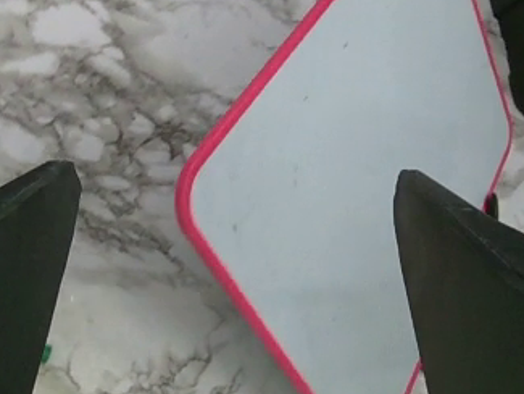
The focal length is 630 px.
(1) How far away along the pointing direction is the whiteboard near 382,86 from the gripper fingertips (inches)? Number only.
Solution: 8.0
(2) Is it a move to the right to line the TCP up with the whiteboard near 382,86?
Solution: yes
